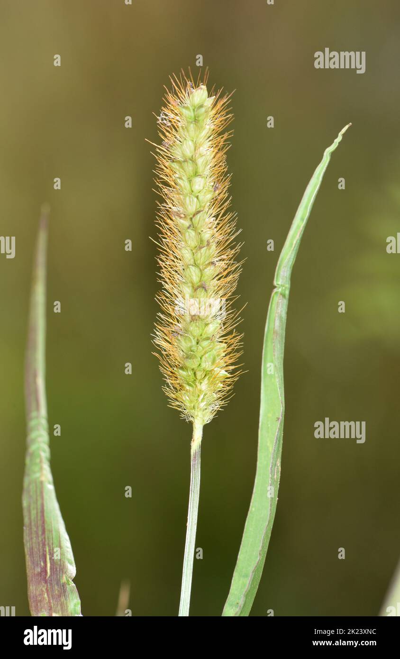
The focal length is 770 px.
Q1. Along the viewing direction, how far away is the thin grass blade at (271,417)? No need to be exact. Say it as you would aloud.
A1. Thirteen centimetres

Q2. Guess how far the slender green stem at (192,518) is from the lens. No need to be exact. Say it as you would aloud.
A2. Twelve centimetres

